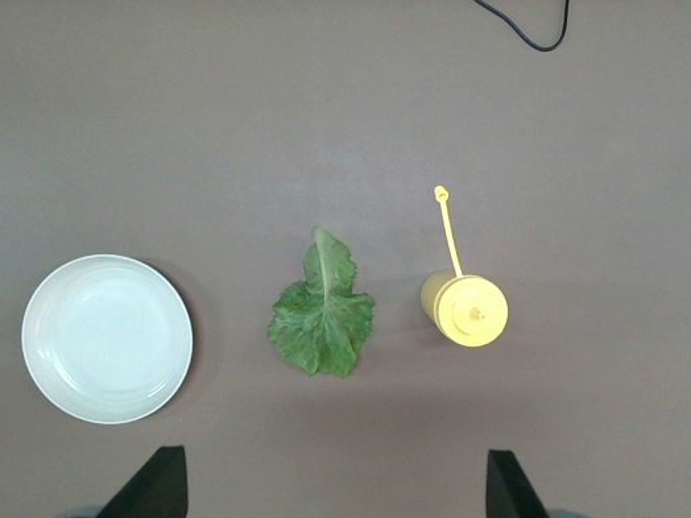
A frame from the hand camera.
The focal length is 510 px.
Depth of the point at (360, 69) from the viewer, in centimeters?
About 60.6 cm.
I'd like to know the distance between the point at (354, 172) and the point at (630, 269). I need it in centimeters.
About 35.2 cm.
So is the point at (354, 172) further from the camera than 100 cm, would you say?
No.
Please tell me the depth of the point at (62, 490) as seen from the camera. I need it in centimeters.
About 63.1 cm.
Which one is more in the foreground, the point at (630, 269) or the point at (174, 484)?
The point at (174, 484).
